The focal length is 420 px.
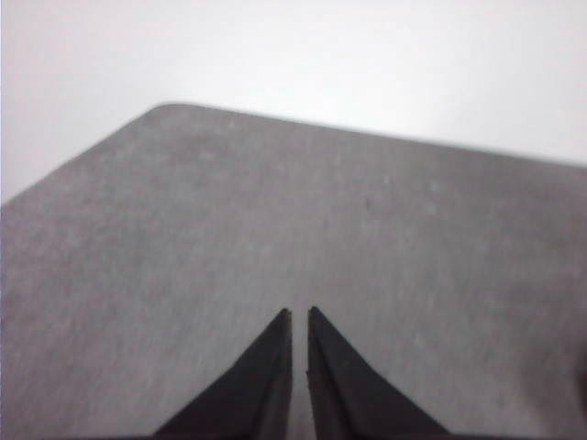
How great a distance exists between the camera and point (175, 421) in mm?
71

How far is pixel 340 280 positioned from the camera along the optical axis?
348 mm

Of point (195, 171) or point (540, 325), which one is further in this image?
point (195, 171)

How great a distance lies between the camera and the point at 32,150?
768 mm

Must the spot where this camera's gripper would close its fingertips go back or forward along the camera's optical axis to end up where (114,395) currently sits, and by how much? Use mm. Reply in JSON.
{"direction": "forward", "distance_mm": 109}

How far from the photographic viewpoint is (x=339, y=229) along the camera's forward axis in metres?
0.42

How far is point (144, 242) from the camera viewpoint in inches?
14.11

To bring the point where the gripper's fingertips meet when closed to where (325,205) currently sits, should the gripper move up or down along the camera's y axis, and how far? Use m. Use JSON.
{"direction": "up", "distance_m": 0.046}

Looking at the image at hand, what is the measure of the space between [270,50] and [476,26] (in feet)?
1.03

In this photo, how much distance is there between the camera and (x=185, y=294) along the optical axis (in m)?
0.31

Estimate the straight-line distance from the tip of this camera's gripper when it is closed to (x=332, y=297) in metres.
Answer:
0.21

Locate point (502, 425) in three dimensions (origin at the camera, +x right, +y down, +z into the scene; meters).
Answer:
(0.119, 0.121, 0.246)

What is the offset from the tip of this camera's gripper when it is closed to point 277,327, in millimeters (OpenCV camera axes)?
(-7, -2, -15)

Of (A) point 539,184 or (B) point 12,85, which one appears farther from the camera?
(B) point 12,85

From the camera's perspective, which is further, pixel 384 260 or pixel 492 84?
pixel 492 84

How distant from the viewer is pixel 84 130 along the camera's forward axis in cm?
74.5

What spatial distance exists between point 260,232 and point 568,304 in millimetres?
277

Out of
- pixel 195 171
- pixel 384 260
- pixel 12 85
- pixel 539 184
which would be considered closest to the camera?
pixel 384 260

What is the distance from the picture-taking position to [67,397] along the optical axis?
0.23 meters

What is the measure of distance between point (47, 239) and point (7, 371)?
0.444 feet

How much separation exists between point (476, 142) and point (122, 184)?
1.860ft

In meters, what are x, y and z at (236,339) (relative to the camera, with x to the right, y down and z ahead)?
(-0.043, 0.080, 0.278)

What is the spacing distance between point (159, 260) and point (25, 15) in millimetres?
568

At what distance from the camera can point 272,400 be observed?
0.286 feet

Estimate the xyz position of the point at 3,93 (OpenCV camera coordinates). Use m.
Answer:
(-0.509, -0.219, 0.713)

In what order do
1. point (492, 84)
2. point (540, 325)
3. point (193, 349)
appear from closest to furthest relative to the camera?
1. point (193, 349)
2. point (540, 325)
3. point (492, 84)

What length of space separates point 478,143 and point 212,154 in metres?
0.46
